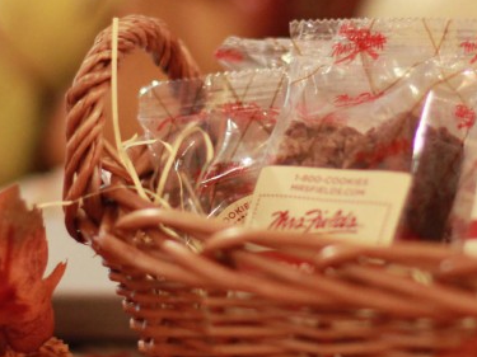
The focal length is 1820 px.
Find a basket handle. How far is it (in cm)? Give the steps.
Pixel: (92, 116)
Edges: (69, 231), (144, 18)
Span in the image = sqrt((144 - 69)**2 + (231 - 18)**2) = 226 px
Actual span ~ 6.5 cm
Depth = focal length * actual span / span in the image = 1820 * 6.5 / 226 = 52.3 cm
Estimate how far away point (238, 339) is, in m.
0.49
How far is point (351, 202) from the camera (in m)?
0.50
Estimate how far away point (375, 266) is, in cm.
46.8
